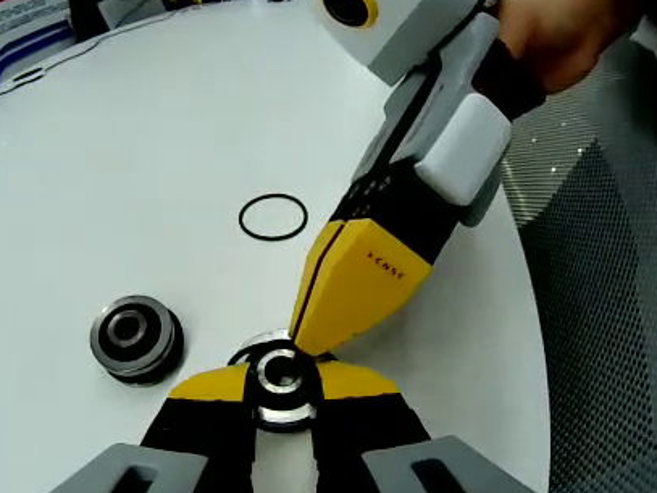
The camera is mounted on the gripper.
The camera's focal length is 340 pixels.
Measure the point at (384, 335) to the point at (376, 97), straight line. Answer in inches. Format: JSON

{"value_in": 11.4}

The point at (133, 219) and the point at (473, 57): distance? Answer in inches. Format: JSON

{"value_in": 8.6}

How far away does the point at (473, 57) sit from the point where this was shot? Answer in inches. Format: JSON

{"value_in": 3.6}

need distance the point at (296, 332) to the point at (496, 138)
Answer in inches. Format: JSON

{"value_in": 3.5}

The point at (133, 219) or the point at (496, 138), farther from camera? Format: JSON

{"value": "point at (133, 219)"}

